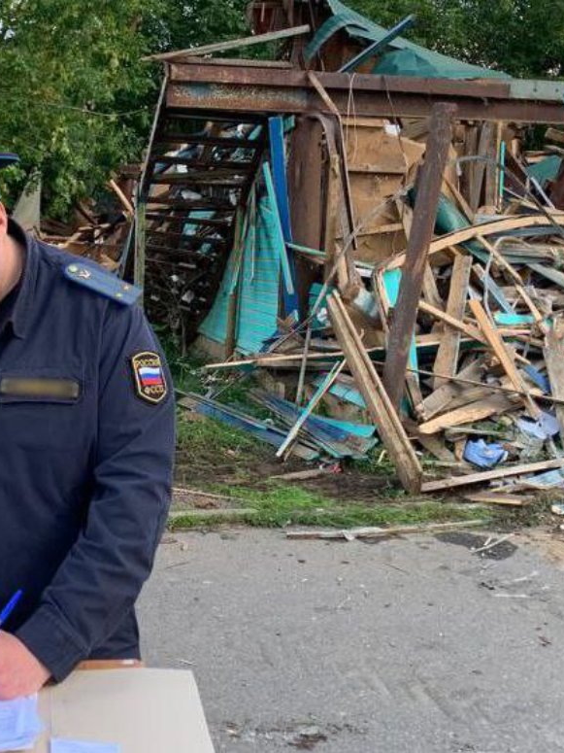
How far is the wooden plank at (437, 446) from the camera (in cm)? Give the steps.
Edge pixels: (420, 434), (456, 461)
Physical size: about 36.2 cm
Size in the image = sqrt((456 - 420)^2 + (461 - 434)^2) = 45 px
Focal length: about 970 px
Distance from the camera = focal length * physical size / size in the image = 970 * 36.2 / 45 = 780.3 cm
